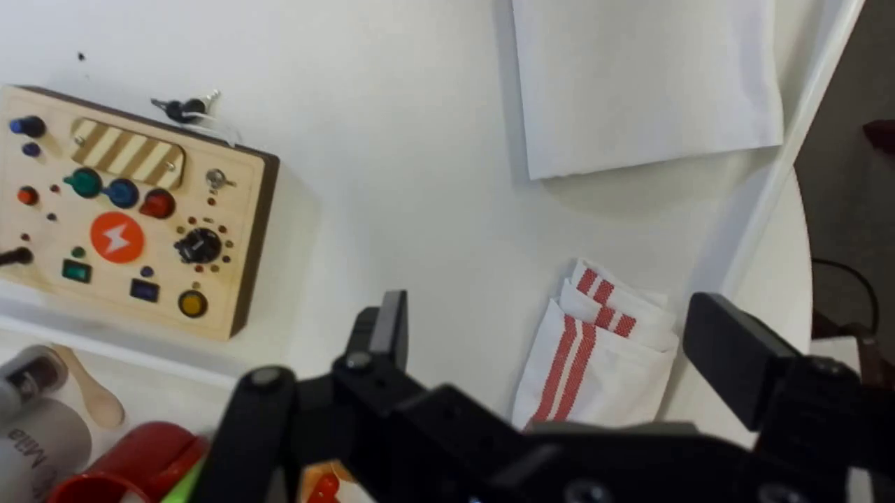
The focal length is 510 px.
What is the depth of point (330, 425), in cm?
11.1
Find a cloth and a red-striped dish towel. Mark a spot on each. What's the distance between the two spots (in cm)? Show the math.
Cloth: at (647, 72), depth: about 36.5 cm
Red-striped dish towel: at (601, 357), depth: about 38.2 cm
Gap across the image: about 20.8 cm
Depth gap = 38.2 - 36.5 = 1.7 cm
Total distance = sqrt(gap across the image^2 + depth gap^2) = sqrt(20.8^2 + 1.7^2) = 20.9 cm
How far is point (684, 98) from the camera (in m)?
0.37
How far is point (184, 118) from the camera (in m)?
0.39
